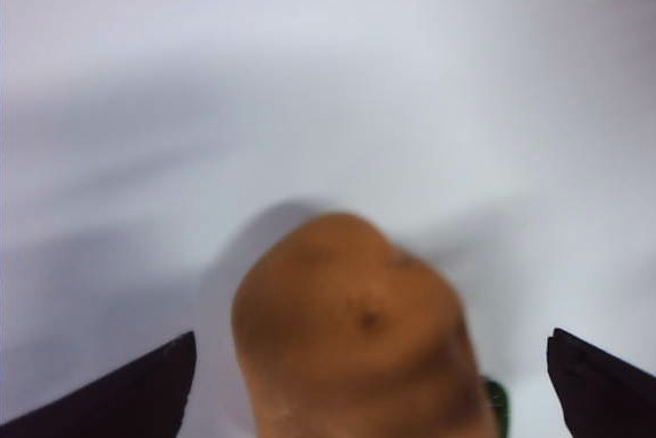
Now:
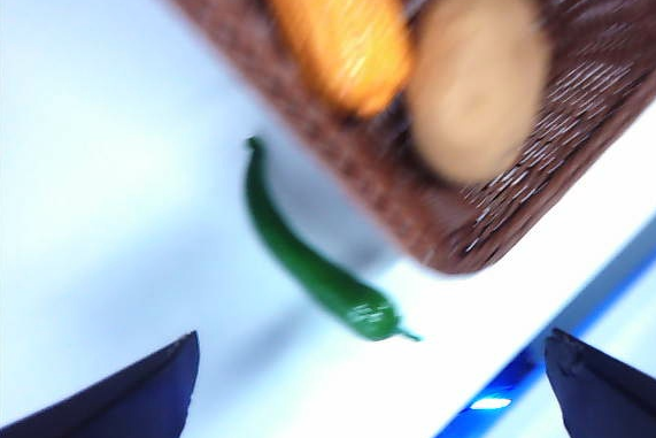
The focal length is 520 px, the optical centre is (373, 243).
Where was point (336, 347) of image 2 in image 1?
out of view
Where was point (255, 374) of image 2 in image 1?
out of view
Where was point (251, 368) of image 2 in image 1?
out of view
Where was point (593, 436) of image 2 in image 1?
on the gripper
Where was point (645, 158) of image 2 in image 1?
out of view
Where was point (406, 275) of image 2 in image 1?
out of view
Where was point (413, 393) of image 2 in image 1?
out of view
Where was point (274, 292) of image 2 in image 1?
out of view
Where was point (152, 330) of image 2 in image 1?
out of view
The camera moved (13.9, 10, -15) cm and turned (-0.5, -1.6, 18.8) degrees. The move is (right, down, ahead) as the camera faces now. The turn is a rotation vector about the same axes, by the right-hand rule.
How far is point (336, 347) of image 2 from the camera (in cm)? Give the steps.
In image 1: out of view, so can't triangulate
Estimated depth ≈ 32.3 cm
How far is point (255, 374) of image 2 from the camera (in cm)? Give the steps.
In image 1: out of view, so can't triangulate
Estimated depth ≈ 31.1 cm
